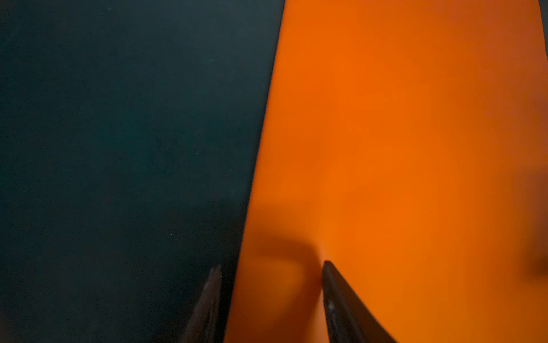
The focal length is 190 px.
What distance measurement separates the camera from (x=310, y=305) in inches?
3.67

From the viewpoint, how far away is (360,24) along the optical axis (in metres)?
0.141

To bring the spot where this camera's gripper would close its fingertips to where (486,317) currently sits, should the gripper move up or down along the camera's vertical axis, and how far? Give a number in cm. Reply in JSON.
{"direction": "down", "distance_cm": 3.5}

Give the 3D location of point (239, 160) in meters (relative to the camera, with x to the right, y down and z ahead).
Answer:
(-0.019, -0.003, 0.108)

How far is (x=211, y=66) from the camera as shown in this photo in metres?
0.116

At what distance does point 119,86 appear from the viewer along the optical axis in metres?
0.101

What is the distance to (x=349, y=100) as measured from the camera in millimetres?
123

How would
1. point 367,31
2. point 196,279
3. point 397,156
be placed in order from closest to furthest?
point 196,279 < point 397,156 < point 367,31

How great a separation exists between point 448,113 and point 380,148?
7.3cm

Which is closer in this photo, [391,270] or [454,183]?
[391,270]

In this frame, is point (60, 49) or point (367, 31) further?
point (367, 31)

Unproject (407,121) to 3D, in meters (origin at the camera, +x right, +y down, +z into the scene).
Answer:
(0.092, -0.028, 0.130)

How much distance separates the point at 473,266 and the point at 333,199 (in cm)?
10.3

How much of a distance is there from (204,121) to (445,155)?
0.160 meters

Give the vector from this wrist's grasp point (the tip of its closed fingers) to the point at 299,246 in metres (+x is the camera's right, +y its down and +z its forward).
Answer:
(0.015, -0.013, 0.003)

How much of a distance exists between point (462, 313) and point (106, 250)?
19.3cm

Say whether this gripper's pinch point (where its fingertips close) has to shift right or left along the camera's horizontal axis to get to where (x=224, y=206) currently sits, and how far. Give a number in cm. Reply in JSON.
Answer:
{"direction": "left", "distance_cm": 2.5}

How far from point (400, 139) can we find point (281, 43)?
98mm

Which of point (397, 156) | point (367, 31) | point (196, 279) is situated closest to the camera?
point (196, 279)

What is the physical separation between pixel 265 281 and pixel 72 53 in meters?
0.146

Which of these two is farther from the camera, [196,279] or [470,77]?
[470,77]

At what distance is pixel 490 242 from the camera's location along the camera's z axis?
127 mm

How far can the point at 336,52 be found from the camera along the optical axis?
0.132 metres

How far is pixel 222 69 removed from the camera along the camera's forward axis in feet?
0.386

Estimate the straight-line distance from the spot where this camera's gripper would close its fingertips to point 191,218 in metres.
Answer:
0.048

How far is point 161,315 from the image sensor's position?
3.41 inches

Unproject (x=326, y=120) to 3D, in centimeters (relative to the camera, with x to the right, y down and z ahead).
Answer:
(3.2, -2.6, 11.6)
